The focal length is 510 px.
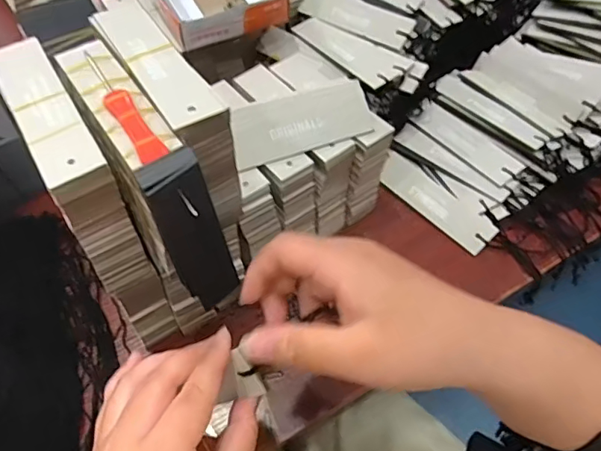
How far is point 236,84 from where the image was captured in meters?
0.451

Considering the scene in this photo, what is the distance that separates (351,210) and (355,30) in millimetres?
192

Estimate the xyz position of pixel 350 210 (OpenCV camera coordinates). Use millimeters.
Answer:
(47, -14, 479)

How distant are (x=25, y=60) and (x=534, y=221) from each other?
446 millimetres

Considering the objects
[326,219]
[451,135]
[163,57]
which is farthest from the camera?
[451,135]

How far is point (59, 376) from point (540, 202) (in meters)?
0.467

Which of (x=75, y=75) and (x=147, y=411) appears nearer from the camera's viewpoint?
(x=147, y=411)

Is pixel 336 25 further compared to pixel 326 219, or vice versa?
pixel 336 25

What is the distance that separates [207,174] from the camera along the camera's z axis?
314 mm

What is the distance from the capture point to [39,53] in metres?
0.311

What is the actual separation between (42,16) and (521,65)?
0.636 m

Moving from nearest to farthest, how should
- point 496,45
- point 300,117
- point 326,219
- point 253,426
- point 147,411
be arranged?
1. point 147,411
2. point 253,426
3. point 300,117
4. point 326,219
5. point 496,45

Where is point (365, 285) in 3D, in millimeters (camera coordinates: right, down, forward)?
(30, 28, 241)

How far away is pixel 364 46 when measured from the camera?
51.1 cm

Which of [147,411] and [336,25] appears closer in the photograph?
[147,411]

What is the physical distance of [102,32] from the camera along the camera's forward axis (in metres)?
0.321

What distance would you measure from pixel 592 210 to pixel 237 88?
35.8cm

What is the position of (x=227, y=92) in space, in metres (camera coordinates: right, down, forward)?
(-0.065, -0.118, 0.446)

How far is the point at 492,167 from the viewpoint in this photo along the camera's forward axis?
49.9 centimetres

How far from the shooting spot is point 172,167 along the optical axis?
0.252 meters

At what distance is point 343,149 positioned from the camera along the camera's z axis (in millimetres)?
408

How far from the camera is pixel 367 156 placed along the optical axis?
41.7 cm

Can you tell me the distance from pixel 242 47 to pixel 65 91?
0.278 m
